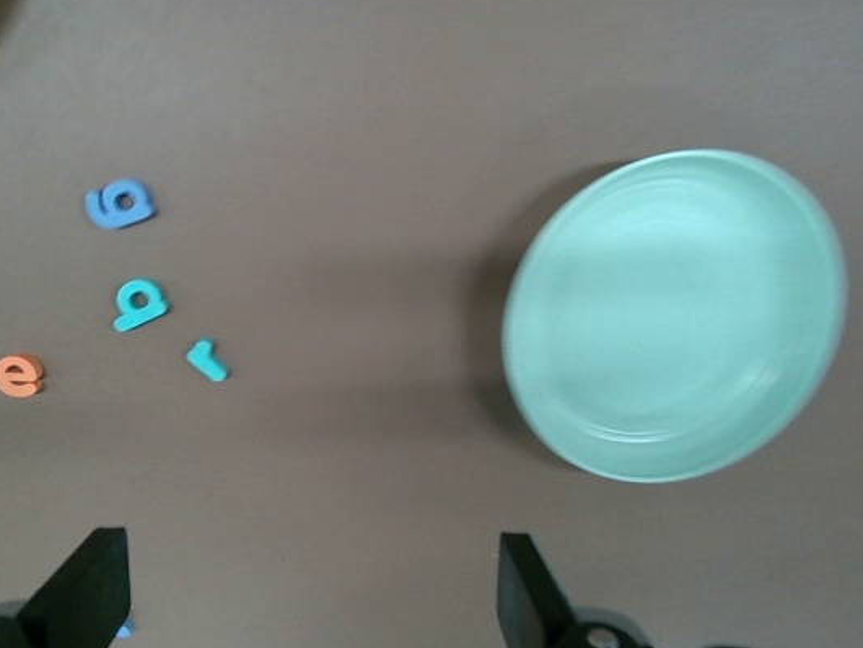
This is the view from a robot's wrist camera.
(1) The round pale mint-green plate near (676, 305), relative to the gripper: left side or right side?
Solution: Going by the photo, right.
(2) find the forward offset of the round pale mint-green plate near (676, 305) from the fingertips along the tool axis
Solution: Around 8.6in forward.
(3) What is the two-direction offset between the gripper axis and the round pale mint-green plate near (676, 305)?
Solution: The gripper should go 8.0in right and 1.6in up.
